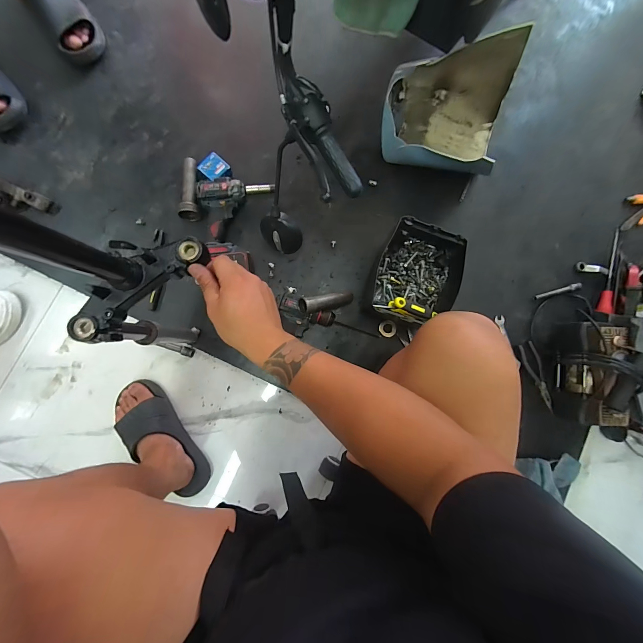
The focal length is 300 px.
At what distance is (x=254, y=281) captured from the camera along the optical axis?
1.225 feet

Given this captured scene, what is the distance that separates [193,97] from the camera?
32.27 inches

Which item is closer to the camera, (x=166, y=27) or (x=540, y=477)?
(x=540, y=477)

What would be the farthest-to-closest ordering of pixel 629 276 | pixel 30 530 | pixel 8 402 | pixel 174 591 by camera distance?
pixel 629 276 > pixel 8 402 > pixel 174 591 > pixel 30 530

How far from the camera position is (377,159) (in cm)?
82.0

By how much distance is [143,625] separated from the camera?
0.913 ft

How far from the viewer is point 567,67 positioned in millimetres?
890

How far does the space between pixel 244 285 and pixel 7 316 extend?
2.370 ft

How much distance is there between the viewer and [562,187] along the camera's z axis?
84.6 cm

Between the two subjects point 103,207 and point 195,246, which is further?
point 103,207

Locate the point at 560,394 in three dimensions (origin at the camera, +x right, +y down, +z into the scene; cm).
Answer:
(62.3, 19.2, 78.4)

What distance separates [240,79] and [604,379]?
1.170 meters

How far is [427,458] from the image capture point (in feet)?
0.859

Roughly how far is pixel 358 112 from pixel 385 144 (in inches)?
6.10

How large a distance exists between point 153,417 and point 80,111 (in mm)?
817

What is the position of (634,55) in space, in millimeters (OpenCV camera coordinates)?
(927, -788, 891)

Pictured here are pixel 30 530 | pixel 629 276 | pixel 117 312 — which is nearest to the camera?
pixel 30 530

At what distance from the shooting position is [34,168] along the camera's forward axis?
77.2cm

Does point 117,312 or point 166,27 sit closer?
point 117,312

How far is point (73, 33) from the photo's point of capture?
0.766 metres

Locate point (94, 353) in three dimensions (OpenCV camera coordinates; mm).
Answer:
(-560, 79, 742)

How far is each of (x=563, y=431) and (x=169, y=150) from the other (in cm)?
126.7

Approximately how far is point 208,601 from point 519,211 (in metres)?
1.036
